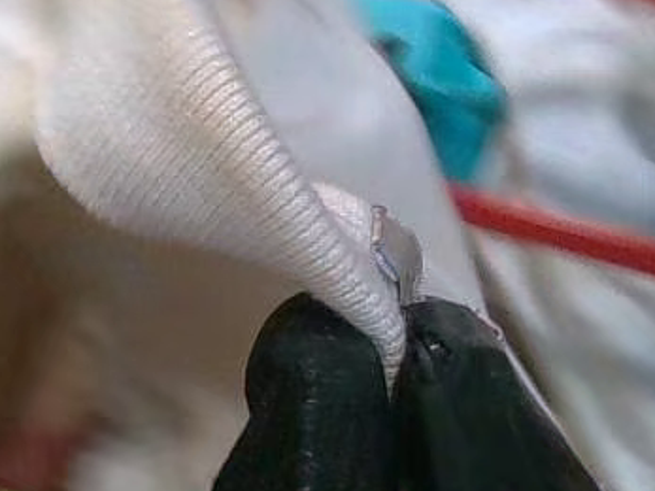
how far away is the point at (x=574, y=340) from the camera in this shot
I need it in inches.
8.1 in
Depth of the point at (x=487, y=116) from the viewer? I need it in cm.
20.5 cm
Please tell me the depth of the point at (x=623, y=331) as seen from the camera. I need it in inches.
8.0 in
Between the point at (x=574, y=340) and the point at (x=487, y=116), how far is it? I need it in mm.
64 mm
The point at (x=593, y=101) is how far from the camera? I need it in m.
0.204 m
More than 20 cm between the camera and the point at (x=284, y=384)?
nope
